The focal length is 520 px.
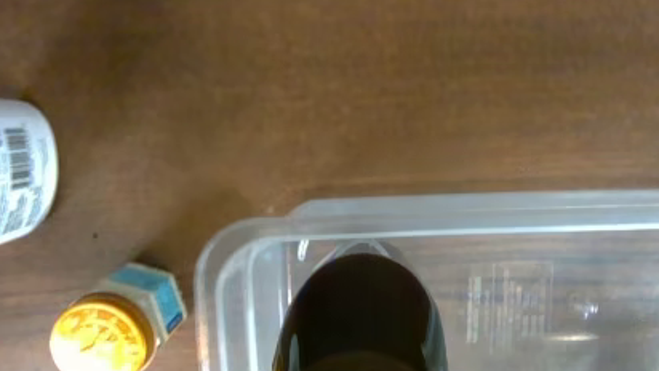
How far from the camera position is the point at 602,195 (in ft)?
0.796

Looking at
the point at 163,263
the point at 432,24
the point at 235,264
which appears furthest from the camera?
the point at 163,263

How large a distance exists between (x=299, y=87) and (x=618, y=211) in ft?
0.539

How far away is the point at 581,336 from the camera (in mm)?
252

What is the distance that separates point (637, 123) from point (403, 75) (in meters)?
0.113

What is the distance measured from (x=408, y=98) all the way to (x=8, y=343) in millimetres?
238

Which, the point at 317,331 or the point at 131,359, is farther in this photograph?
the point at 131,359

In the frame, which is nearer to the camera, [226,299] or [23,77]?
[226,299]

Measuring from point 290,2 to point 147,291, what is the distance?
0.144 meters

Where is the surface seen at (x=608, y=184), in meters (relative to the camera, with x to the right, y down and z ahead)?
(0.134, -0.001, 0.242)

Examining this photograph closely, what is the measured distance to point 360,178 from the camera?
24.9 cm

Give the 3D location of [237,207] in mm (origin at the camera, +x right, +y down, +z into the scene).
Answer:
(-44, 11, 255)

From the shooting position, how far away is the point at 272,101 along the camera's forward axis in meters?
0.247

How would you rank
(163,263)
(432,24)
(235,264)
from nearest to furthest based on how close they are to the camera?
(235,264), (432,24), (163,263)

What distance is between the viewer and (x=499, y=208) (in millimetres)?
247

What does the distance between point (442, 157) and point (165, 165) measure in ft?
0.433

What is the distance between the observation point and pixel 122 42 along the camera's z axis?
24.9cm

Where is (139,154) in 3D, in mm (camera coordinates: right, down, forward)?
(-90, -14, 255)

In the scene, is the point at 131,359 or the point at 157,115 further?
the point at 157,115

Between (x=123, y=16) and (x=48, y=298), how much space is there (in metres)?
0.144

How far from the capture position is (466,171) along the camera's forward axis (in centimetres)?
24.5

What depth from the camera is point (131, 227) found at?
0.260 m

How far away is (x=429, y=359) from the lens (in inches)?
3.70
